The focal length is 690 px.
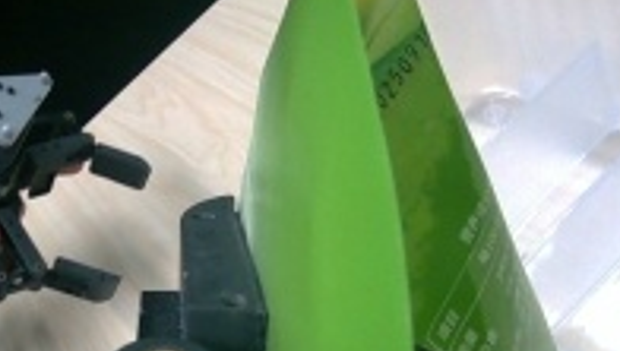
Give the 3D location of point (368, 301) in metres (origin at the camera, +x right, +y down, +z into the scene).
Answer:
(0.005, 0.011, 0.064)

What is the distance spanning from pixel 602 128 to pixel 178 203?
271 mm

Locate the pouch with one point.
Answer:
(343,229)

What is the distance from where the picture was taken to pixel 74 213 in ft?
1.798

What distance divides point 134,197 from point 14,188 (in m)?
0.146

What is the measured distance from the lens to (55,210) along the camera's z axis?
56.5 centimetres

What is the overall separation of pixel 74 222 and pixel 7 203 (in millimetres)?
167

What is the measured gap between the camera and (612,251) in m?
0.332

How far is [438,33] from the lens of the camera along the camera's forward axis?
0.407 m

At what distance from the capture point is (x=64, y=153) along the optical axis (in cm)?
42.4

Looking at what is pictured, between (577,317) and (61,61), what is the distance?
1.140 meters

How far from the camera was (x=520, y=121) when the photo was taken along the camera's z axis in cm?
34.7

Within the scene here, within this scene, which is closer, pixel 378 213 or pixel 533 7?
pixel 378 213

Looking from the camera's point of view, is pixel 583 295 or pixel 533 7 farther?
pixel 533 7

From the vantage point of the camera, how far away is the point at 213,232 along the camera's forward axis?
3.88 inches

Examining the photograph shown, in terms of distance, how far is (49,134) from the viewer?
42.8cm

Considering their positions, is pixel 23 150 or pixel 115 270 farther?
pixel 115 270

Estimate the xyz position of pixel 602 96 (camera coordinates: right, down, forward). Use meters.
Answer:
(0.139, -0.038, 0.371)
